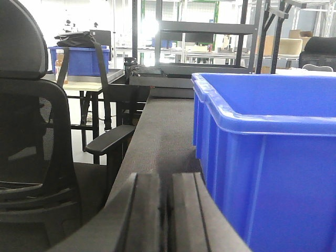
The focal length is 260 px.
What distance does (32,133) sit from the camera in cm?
76.9

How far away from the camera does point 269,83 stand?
555mm

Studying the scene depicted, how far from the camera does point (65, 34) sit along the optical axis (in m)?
1.513

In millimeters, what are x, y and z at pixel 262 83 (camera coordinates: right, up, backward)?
(211, 66, -554)

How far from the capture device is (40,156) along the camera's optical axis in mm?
784

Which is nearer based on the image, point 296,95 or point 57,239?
point 296,95

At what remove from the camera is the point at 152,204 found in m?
0.082

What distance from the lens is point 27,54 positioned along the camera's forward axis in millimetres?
701

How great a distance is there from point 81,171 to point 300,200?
104.0cm

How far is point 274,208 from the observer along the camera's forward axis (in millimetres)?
269

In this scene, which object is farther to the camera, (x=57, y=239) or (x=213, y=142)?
(x=57, y=239)

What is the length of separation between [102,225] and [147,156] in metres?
0.493

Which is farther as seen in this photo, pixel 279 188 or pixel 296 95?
pixel 296 95

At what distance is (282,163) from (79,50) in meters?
1.461

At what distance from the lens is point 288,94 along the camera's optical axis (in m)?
0.561

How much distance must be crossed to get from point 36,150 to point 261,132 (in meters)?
0.723

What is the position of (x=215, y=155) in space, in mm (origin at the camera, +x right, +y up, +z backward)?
(65, -51, -318)
